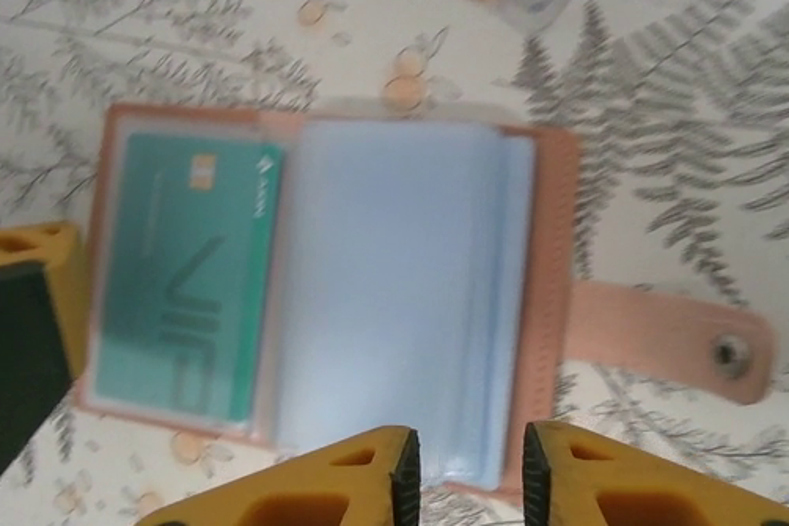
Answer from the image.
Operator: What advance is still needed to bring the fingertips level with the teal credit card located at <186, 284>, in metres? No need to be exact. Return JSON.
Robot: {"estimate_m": 0.10}
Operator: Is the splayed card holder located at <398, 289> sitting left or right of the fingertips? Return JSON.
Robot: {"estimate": "left"}
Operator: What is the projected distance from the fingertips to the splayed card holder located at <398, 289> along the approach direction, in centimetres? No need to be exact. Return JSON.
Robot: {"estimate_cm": 9}
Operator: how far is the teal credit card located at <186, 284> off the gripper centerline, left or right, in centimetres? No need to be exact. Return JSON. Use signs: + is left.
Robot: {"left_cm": 9}
